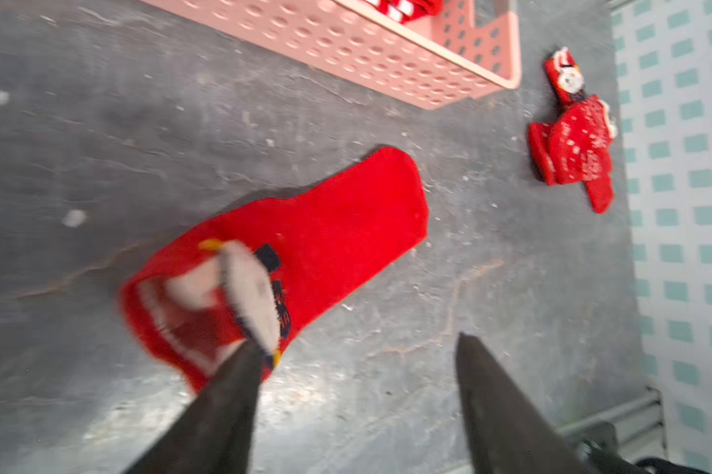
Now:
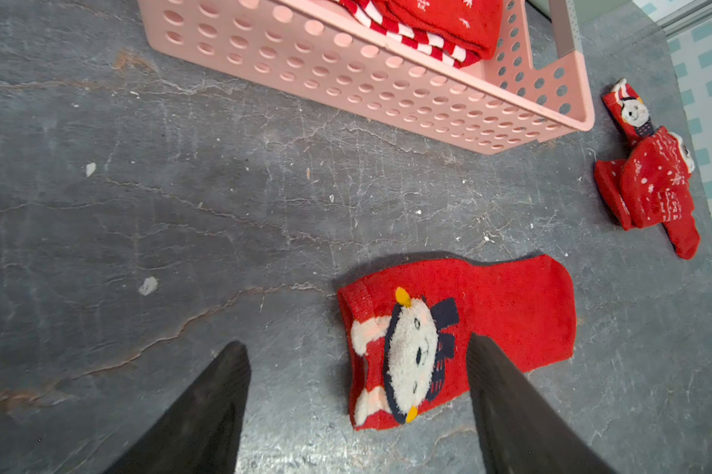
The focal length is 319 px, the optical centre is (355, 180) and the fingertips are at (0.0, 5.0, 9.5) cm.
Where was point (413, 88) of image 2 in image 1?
[349, 35]
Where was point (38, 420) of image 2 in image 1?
out of view
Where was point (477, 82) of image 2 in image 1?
[409, 34]
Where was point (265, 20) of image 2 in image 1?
out of view
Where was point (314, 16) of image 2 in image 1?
out of view
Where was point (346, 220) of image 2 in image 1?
[284, 164]
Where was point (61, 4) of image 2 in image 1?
out of view
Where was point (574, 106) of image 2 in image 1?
[504, 65]
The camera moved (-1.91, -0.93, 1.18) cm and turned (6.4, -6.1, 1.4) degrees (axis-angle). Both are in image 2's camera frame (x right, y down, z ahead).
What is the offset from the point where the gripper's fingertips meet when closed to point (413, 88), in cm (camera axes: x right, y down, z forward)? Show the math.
Match in image 1: (349, 35)
Lens distortion: small
With the camera's turn undone = (349, 35) rotated by (-6.4, 6.1, -1.4) degrees = (380, 76)
Disparity in x = 380 − 413 = -33 px
Pixels from centre = 380 − 355 = 25 px
Depth = (focal length × move right − pixels from centre × move ahead) / disparity = (319 × (-1.91) − 25 × 1.18) / (-33) = (-609.29 − 29.5) / (-33) = -638.79 / (-33) = 19.4 cm
Right of the camera ≈ 3.5 cm
Down from the camera ≈ -5.2 cm
From the fingertips = (right, down, depth) − fingertips = (3.5, -5.2, 19.4) − (0.0, 5.0, 9.5) = (3.5, -10.2, 9.9) cm
Is that point where the fingertips would close? no
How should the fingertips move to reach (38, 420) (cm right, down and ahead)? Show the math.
Match in image 1: out of view, so can't triangulate
Depth ≈ 12.6 cm
Right of the camera ≈ -12.6 cm
Down from the camera ≈ 8.9 cm
From the fingertips = (right, down, depth) − fingertips = (-12.6, 8.9, 12.6) − (0.0, 5.0, 9.5) = (-12.6, 3.9, 3.1) cm
Is that point where the fingertips would close? no
